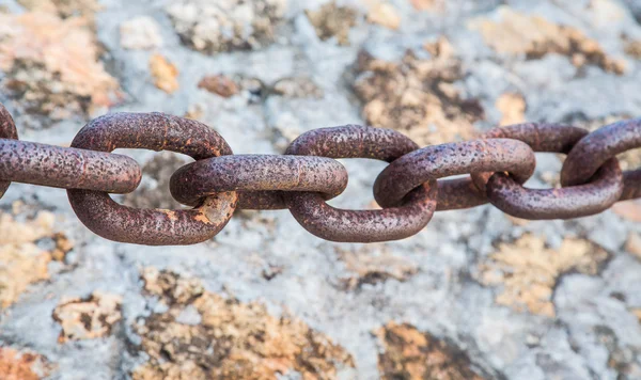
Prompt: Is the weathered stone located at (418, 95)'s width under 4 centimeters? Answer yes or no.
Response: no

Prompt: Give the true size of the corroded metal link located at (258, 178) along its longest axis. (in centimetres) Roughly is fine. Reply in plain English.
Response: Looks like 7 centimeters.

Prompt: the weathered stone located at (418, 95) vs the oval chain link located at (151, 220), which is further away
Reply in plain English.
Response: The weathered stone, it's more distant.

Prompt: The mottled rock located at (543, 40) — real length? (in centimetres) Roughly is fine. Reply in plain English.
Response: My estimate is 10 centimeters.

